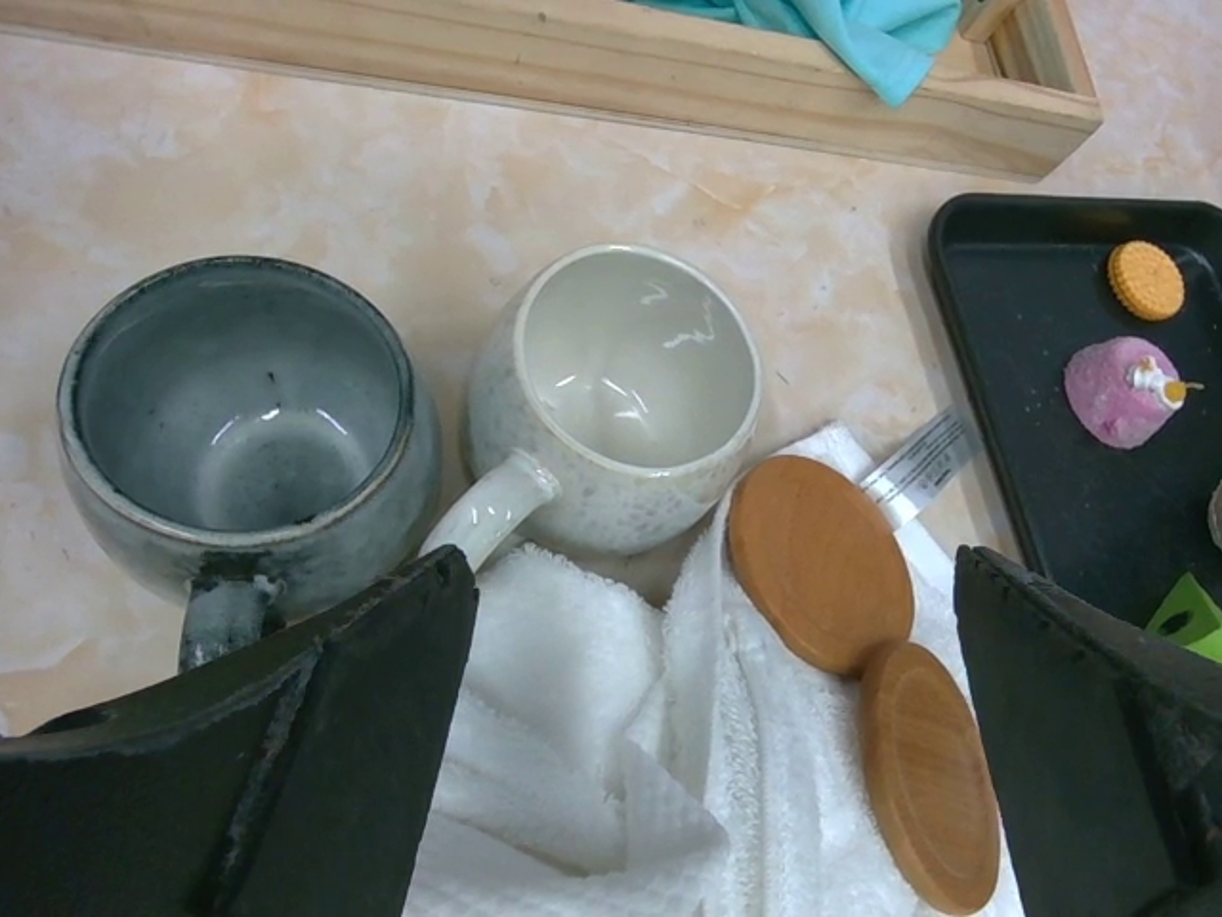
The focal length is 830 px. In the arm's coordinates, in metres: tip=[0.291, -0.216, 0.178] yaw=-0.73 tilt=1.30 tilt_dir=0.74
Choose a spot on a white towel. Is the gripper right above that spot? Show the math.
White towel: pixel (577, 765)
Going straight down, the gripper lands at: (595, 658)
Error right in the image ≈ -0.004 m
Error up in the image ≈ -0.029 m
Image right, in the arm's axes = (cos(yaw), sin(yaw)) = (cos(-0.73), sin(-0.73)) = (0.745, -0.667)
Image up, in the arm's axes = (-sin(yaw), cos(yaw)) = (0.667, 0.745)
Move = error right · image right + error up · image up = -0.004 · (0.745, -0.667) + (-0.029) · (0.667, 0.745) = (-0.022, -0.019) m
Goal = tip + move = (0.291, -0.216) + (-0.022, -0.019) = (0.269, -0.235) m
Distance to move = √((-0.022)² + (-0.019)²) = 0.029 m
Lined up (within 0.02 m)? 0.029 ≥ 0.02, so no
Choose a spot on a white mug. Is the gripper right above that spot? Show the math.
White mug: pixel (625, 392)
Going straight down, the gripper lands at: (595, 658)
Error right in the image ≈ 0.015 m
Error up in the image ≈ 0.112 m
Image right, in the arm's axes = (cos(yaw), sin(yaw)) = (cos(-0.73), sin(-0.73)) = (0.745, -0.667)
Image up, in the arm's axes = (-sin(yaw), cos(yaw)) = (0.667, 0.745)
Move = error right · image right + error up · image up = 0.015 · (0.745, -0.667) + 0.112 · (0.667, 0.745) = (0.086, 0.073) m
Goal = tip + move = (0.291, -0.216) + (0.086, 0.073) = (0.377, -0.143) m
Distance to move = √(0.086² + 0.073²) = 0.113 m
Lined up (within 0.02 m)? 0.113 ≥ 0.02, so no
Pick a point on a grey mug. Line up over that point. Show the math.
Grey mug: pixel (243, 411)
Going straight down, the gripper lands at: (595, 658)
Error right in the image ≈ -0.114 m
Error up in the image ≈ 0.083 m
Image right, in the arm's axes = (cos(yaw), sin(yaw)) = (cos(-0.73), sin(-0.73)) = (0.745, -0.667)
Image up, in the arm's axes = (-sin(yaw), cos(yaw)) = (0.667, 0.745)
Move = error right · image right + error up · image up = -0.114 · (0.745, -0.667) + 0.083 · (0.667, 0.745) = (-0.030, 0.138) m
Goal = tip + move = (0.291, -0.216) + (-0.030, 0.138) = (0.261, -0.078) m
Distance to move = √((-0.030)² + 0.138²) = 0.141 m
Lined up already (within 0.02 m)? 0.141 ≥ 0.02, so no
